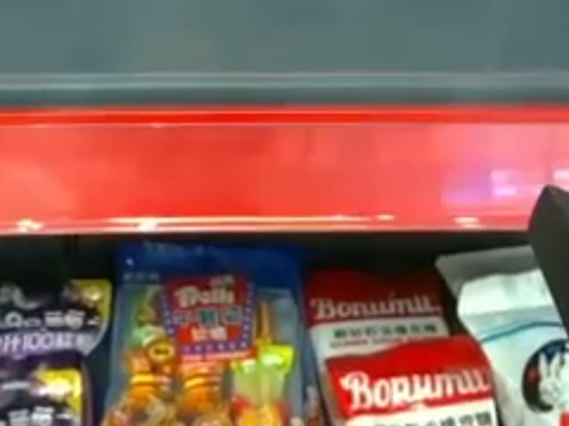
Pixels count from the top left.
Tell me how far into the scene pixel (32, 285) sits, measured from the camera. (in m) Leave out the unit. 0.665
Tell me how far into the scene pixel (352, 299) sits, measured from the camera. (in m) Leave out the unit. 0.694
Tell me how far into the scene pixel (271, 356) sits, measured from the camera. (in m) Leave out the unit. 0.616
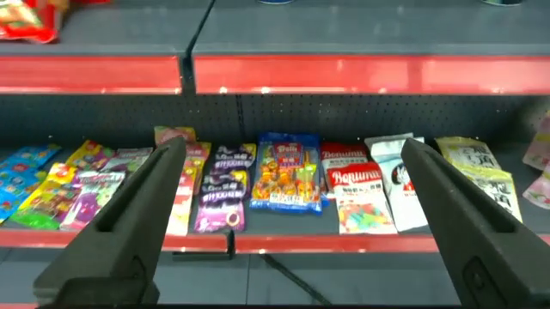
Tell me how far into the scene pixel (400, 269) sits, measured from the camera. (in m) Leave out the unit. 0.932
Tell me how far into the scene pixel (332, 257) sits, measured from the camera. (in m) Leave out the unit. 0.953
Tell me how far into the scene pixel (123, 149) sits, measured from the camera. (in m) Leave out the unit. 0.773
